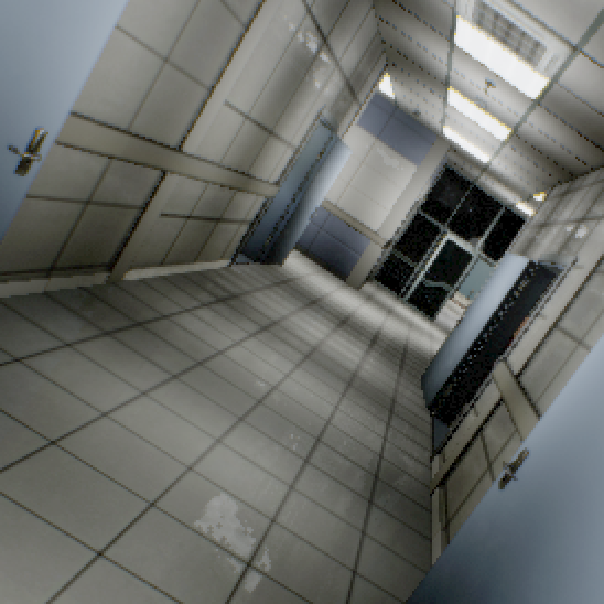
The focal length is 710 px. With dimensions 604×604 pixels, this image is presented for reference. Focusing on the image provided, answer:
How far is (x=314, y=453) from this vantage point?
4.77 meters

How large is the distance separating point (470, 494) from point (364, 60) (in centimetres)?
628

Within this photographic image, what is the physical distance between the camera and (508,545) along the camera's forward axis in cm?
269

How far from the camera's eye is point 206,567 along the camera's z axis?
291cm

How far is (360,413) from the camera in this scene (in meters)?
6.28

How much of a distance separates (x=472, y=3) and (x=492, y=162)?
22.7ft

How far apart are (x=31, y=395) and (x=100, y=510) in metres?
0.82

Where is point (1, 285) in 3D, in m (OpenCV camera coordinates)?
(-1.64, -0.05, 4.26)

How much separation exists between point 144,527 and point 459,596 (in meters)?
1.36

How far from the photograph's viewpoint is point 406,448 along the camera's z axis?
20.0 feet

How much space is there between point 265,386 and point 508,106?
448cm

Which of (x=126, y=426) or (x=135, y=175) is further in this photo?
(x=135, y=175)

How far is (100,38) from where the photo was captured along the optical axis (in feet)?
10.9

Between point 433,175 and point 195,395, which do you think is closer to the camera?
point 195,395

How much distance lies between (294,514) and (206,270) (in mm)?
4596

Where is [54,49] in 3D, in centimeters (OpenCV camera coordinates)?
(-95, -98, 314)

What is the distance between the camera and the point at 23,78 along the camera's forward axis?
10.1 feet

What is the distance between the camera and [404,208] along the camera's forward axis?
13731 mm

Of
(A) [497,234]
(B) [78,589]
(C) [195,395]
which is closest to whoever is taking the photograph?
(B) [78,589]

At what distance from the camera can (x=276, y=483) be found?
4008 mm

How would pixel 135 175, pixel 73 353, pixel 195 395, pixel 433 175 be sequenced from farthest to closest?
pixel 433 175 > pixel 135 175 > pixel 195 395 > pixel 73 353

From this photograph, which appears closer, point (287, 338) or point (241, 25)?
point (241, 25)

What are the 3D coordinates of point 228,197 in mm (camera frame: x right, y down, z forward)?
(-663, -974, 7264)
